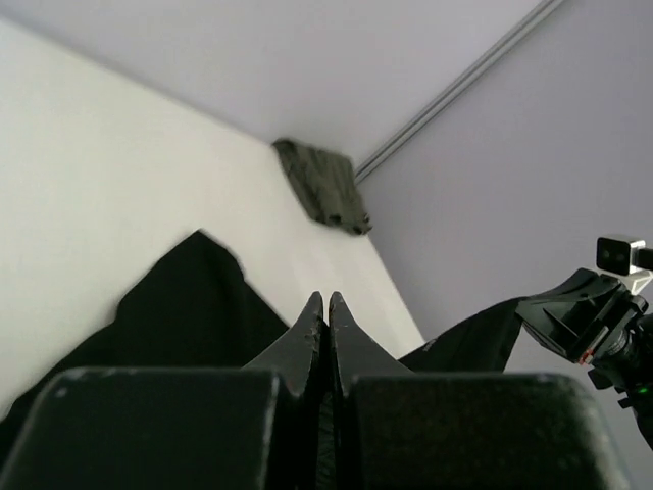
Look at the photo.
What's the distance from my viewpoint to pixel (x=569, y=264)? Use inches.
~32.0 in.
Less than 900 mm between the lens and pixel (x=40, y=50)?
Yes.
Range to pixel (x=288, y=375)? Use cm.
~7.3 cm.
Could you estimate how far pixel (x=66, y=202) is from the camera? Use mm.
~438 mm.
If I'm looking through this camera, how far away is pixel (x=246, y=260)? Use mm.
~607 mm.
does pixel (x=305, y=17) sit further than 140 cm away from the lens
No.
